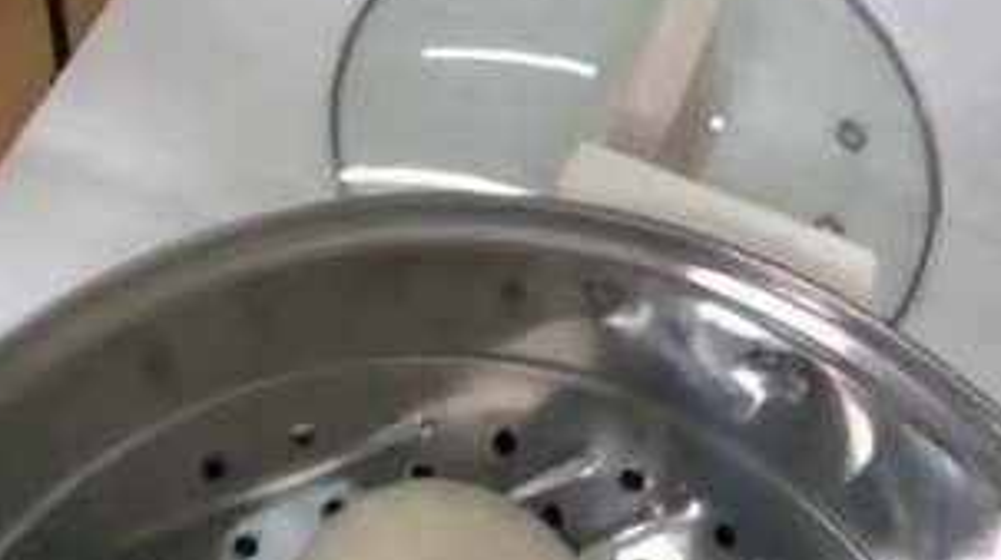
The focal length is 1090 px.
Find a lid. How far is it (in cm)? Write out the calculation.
Position in the image: (495, 34)
Edges: (362, 12), (931, 142)
Apparent size = sqrt((931 - 362)^2 + (142 - 12)^2) = 584 px
True size ≈ 26.8 cm
Distance from the camera = focal length * true size / apparent size = 1090 * 26.8 / 584 = 50.0 cm
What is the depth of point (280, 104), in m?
0.498
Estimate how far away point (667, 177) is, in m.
0.266
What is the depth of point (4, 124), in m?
1.411
